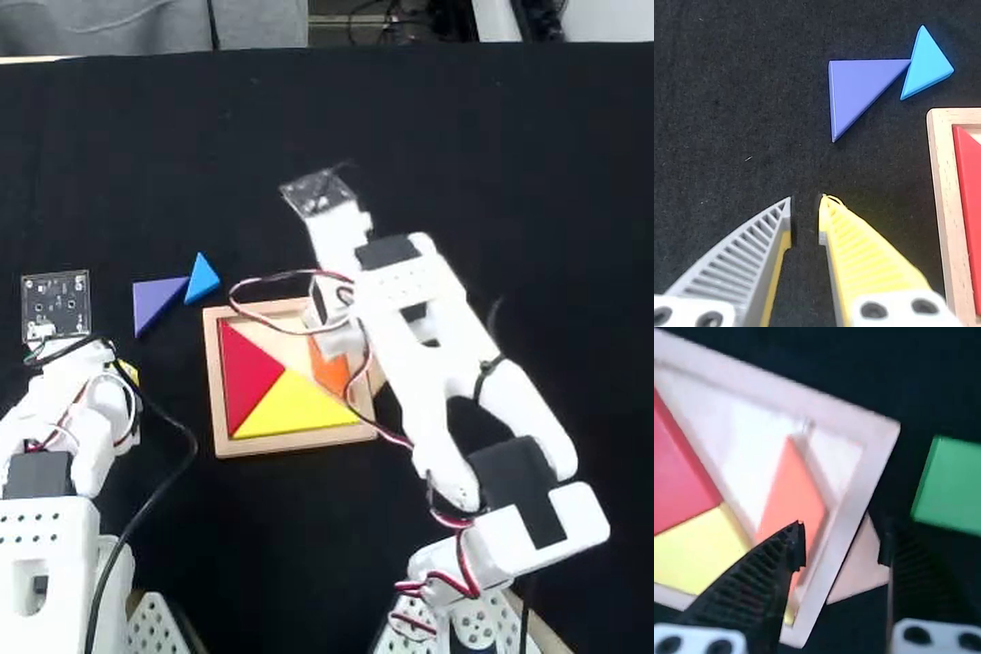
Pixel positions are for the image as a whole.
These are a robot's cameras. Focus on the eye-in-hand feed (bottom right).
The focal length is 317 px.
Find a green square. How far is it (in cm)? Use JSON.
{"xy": [965, 484], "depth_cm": 13.5}
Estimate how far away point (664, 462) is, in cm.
13.7
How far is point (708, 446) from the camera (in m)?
0.139
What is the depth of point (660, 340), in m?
0.124
